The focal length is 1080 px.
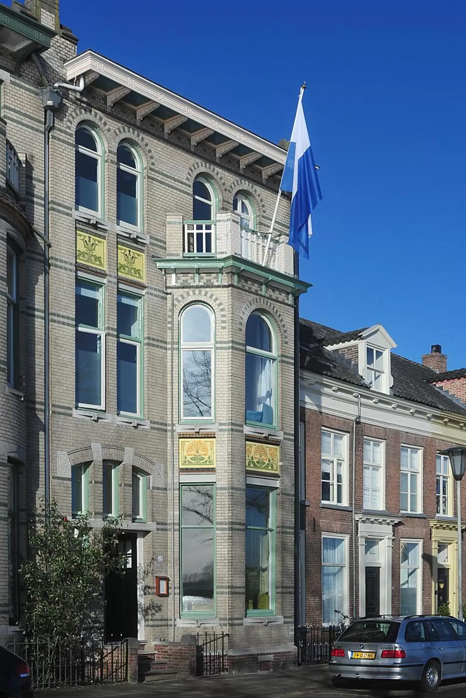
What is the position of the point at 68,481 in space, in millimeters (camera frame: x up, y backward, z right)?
(-2729, -22326, -3377)

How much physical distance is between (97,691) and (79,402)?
6.23 metres

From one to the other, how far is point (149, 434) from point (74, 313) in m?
3.41

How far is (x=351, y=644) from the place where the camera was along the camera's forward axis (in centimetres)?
2079

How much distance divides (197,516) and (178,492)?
699 mm

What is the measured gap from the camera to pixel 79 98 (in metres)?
23.8

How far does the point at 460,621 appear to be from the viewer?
22.8m

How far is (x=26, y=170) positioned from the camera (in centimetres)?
2257

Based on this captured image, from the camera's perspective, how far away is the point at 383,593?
33554 millimetres

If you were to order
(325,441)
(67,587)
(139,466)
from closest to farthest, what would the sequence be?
(67,587) < (139,466) < (325,441)

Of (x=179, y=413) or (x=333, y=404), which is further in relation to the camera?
(x=333, y=404)

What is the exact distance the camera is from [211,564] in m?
24.5

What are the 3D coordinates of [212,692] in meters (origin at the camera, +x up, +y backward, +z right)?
(-6.37, -20.14, -0.39)

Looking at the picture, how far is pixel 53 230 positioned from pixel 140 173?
3.37 m

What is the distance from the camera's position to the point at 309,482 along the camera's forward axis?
3064cm

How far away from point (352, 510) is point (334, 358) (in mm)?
5000

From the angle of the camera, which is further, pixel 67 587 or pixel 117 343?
pixel 117 343

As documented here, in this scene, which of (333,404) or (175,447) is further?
(333,404)

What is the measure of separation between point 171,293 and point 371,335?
11.4 meters

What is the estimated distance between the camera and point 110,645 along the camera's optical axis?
22218 millimetres

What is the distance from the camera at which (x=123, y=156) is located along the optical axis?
25175 mm

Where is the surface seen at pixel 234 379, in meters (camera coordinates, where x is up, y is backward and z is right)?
(-0.70, -24.83, 0.03)

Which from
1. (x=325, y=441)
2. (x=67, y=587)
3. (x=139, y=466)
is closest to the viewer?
(x=67, y=587)
